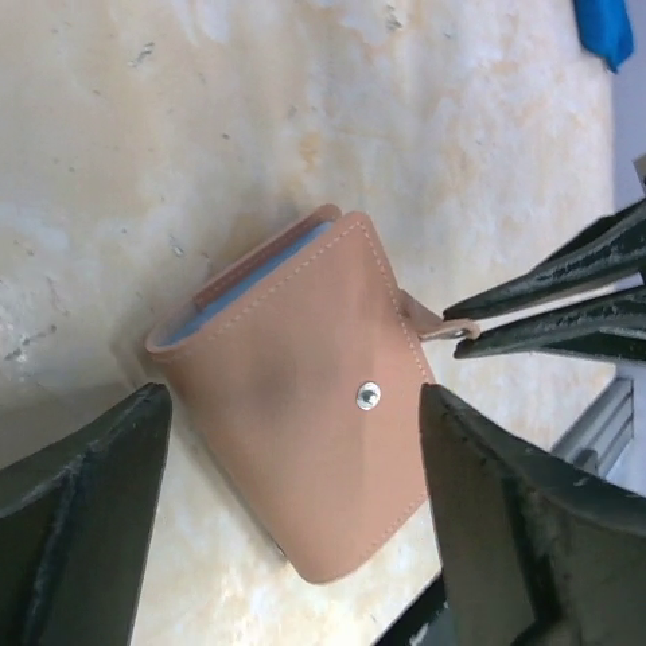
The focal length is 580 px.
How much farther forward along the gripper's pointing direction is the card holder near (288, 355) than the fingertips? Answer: 0.015 m
